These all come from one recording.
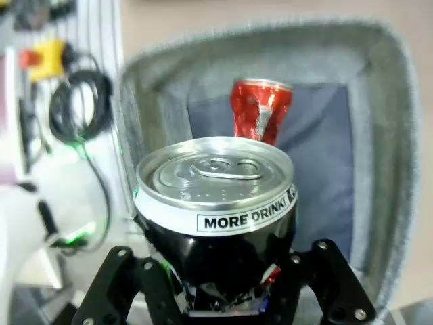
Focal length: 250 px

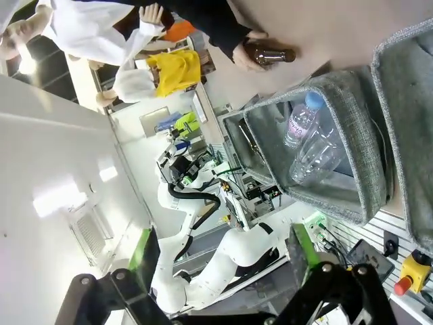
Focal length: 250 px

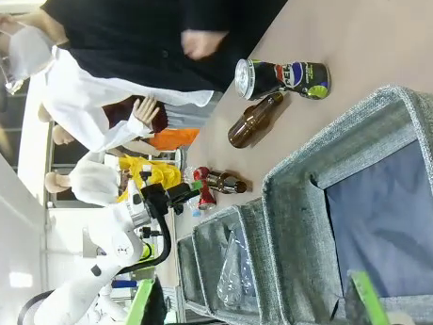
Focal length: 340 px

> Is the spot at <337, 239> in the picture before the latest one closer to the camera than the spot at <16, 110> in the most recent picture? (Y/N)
Y
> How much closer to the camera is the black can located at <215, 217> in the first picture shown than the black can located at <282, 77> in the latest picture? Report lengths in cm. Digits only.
36.8
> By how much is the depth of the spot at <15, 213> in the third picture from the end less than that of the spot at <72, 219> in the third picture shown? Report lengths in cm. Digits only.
525.5
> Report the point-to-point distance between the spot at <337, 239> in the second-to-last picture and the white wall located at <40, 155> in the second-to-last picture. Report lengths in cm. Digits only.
280.1
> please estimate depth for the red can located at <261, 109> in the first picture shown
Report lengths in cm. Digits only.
16.5
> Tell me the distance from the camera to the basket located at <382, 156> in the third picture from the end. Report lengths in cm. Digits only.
19.4
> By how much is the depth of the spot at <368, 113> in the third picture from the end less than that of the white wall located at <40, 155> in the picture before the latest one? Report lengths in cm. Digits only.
201.2
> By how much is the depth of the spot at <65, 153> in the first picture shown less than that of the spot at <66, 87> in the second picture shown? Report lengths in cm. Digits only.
433.0
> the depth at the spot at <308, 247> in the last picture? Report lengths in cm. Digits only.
47.5
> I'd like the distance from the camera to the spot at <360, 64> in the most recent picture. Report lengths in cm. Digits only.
41.0
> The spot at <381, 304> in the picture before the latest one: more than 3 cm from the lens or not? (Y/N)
Y
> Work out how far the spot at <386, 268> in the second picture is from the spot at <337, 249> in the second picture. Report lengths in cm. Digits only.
34.0
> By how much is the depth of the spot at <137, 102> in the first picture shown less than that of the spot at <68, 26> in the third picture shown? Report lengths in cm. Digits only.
52.1
